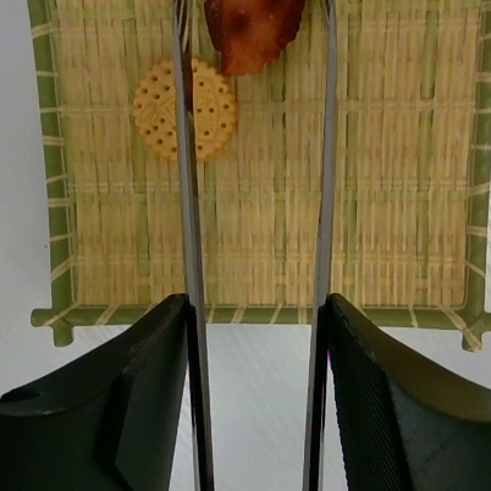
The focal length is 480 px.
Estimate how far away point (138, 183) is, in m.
0.235
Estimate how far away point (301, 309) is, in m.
0.241
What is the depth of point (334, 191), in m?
0.230
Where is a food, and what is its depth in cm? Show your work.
Position in the image: (254, 9)
Endpoints: (205, 13), (301, 13)
Span in pixels = 301 - 205 = 96 px
Physical span ≈ 4.2 cm
Depth = focal length * physical span / span in pixels = 480 * 4.2 / 96 = 21.0 cm
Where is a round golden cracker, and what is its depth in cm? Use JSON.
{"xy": [214, 97], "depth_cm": 21.5}
